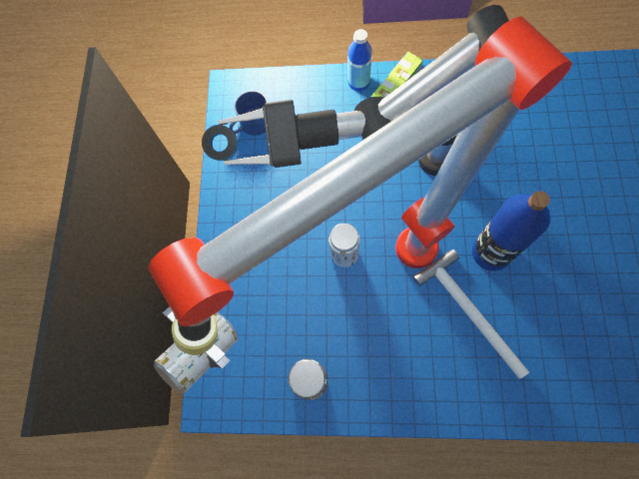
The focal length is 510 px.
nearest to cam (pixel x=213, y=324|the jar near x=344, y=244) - pixel x=213, y=324
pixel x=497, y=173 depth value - 123.9 cm
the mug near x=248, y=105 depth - 131.3 cm
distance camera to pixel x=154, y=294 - 168.2 cm
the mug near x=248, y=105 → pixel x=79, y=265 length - 58.3 cm
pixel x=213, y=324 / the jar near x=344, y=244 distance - 42.3 cm
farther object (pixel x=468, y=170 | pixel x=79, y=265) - pixel x=79, y=265
